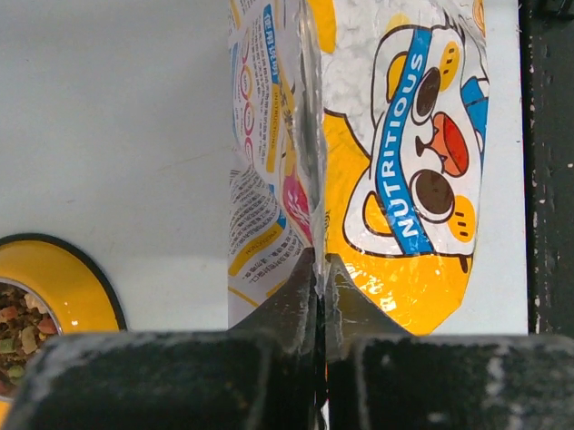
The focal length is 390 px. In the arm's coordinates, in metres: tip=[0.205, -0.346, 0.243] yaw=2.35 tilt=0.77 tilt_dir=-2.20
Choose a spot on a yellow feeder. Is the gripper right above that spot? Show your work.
Yellow feeder: pixel (33, 262)
Spot straight below the gripper: (364, 201)
Error right in the image ≈ -0.346 m
Error up in the image ≈ -0.066 m
Image right, in the arm's axes = (cos(yaw), sin(yaw)) = (cos(2.35), sin(2.35)) = (-0.703, 0.711)
Image up, in the arm's axes = (-sin(yaw), cos(yaw)) = (-0.711, -0.703)
Move = error right × image right + error up × image up = -0.346 × (-0.703, 0.711) + (-0.066) × (-0.711, -0.703) = (0.290, -0.200) m
Goal = tip + move = (0.205, -0.346) + (0.290, -0.200) = (0.495, -0.546) m
Distance to move = √(0.290² + (-0.200)²) = 0.352 m
Lined up (within 0.02 m)? 0.352 ≥ 0.02, so no
